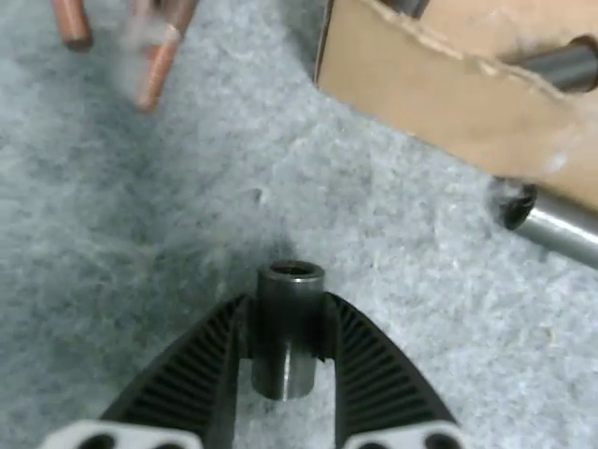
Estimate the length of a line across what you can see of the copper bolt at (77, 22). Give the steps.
True span ≈ 1.0 cm
Opposite edges: (58, 28), (88, 20)
Span in pixels = √((88 − 58)² + (28 − 20)²) = 31 px
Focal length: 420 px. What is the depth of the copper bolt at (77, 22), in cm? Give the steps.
Depth = focal length × true span ÷ span in pixels = 420 × 1.0 ÷ 31 = 13.5 cm
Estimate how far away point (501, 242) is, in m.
0.150
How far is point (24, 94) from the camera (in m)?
0.141
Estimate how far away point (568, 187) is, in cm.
14.5
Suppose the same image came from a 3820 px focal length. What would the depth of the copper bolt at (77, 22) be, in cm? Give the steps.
Depth = focal length × true span ÷ span in pixels = 3820 × 1.0 ÷ 31 = 123.2 cm
